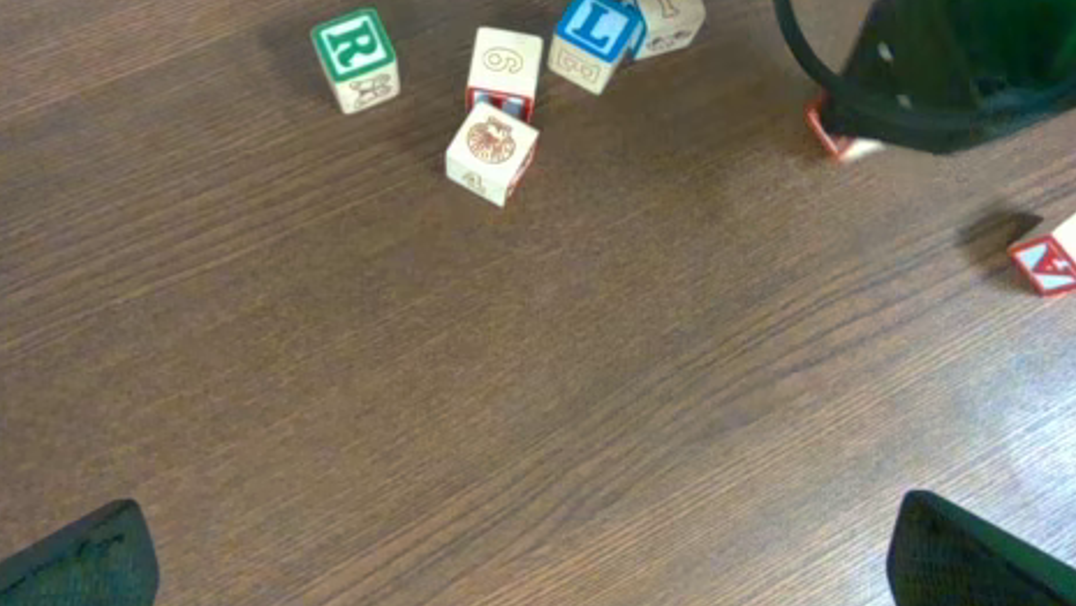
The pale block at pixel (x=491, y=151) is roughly 3.2 centimetres across.
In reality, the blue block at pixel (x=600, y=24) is 3.2 centimetres wide.
